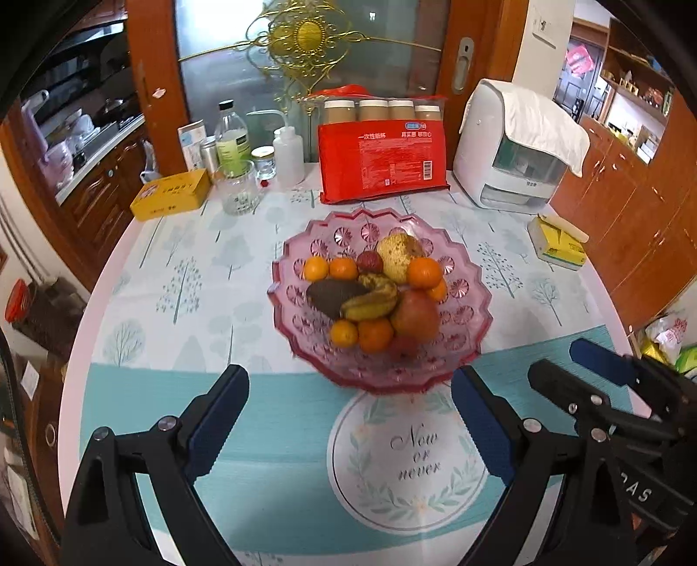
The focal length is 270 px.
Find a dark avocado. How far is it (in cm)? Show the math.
Position in the image: (333, 294)
Endpoints: (316, 309), (348, 280)
Apparent span = sqrt((348 - 316)^2 + (309 - 280)^2) = 43 px
Actual span ≈ 5.2 cm
Distance from the camera = focal length * actual span / apparent span = 270 * 5.2 / 43 = 32.7 cm
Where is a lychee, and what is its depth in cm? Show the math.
Position in the image: (369, 261)
Endpoints: (356, 262), (382, 262)
Apparent span = 382 - 356 = 26 px
Actual span ≈ 3.5 cm
Distance from the camera = focal length * actual span / apparent span = 270 * 3.5 / 26 = 36.3 cm
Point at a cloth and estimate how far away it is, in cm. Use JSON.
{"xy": [543, 122], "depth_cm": 33.8}
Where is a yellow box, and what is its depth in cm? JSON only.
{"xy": [172, 194], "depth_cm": 45.2}
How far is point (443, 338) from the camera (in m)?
0.32
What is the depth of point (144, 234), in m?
0.45
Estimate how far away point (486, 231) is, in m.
0.50
